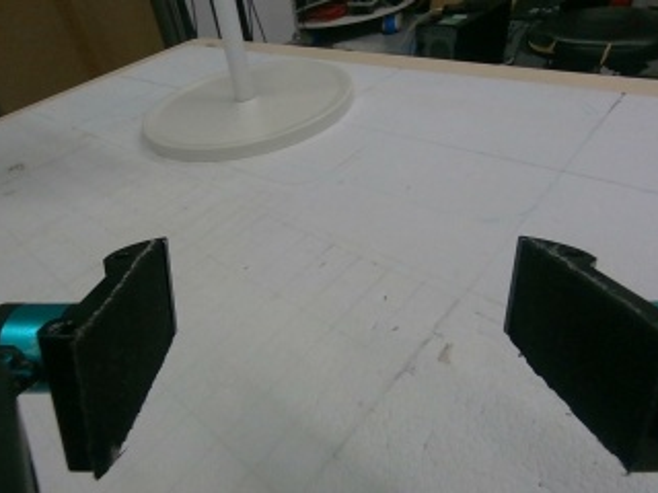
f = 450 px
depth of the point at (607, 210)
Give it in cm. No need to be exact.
~25 centimetres
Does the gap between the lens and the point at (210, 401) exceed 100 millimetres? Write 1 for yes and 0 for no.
1
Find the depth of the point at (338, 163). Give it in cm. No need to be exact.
~33 centimetres
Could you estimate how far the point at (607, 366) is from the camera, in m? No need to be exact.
~0.08 metres
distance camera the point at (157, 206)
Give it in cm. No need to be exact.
~32 centimetres
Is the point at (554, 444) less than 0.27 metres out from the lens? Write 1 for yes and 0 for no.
1
